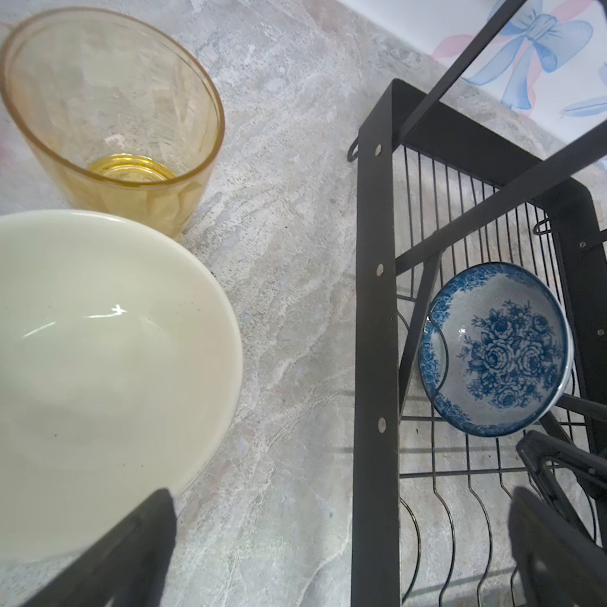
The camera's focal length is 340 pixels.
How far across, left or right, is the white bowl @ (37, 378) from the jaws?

left by 135 mm

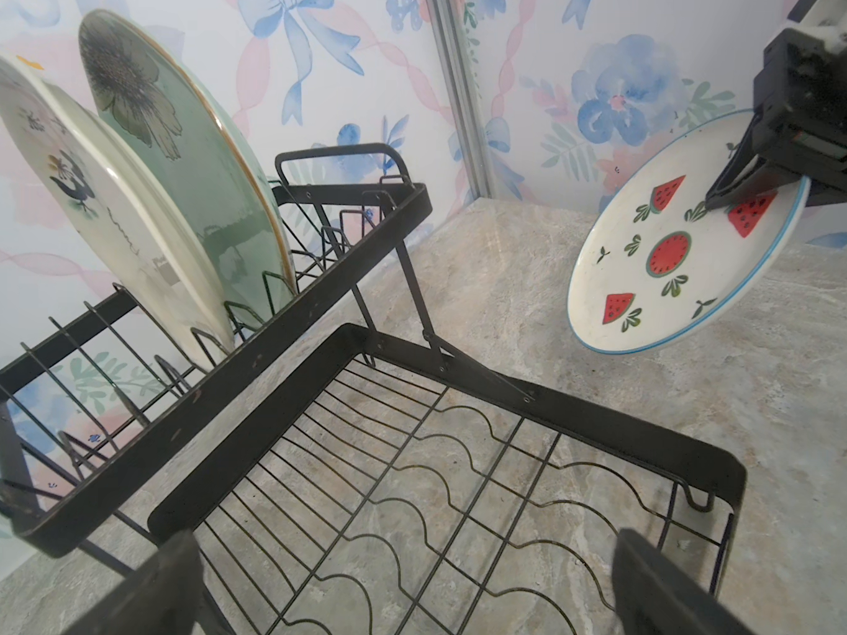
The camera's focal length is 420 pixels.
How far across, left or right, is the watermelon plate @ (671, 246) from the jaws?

right by 222 mm

